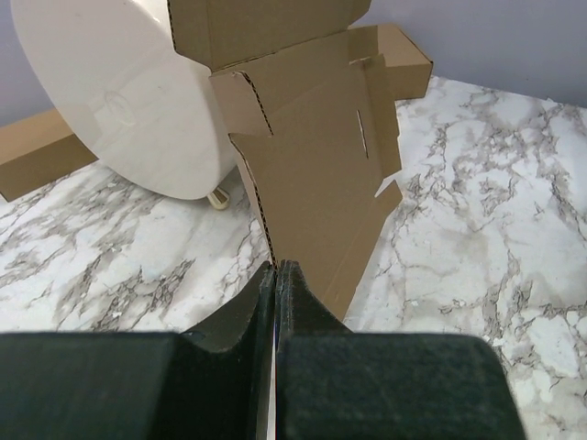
Quick one: the surface at (540, 64) nearer the lens than the surface at (358, 48)? Answer in JSON.
=> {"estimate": false}
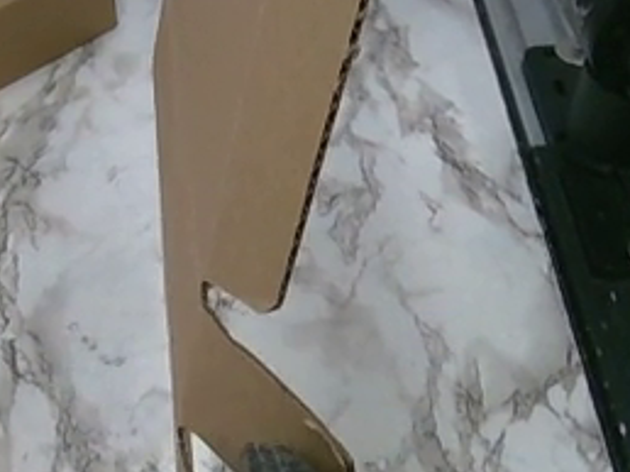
Quick one: the surface at (18, 13) nearer the lens than the surface at (479, 441)? Answer in JSON.
=> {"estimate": false}
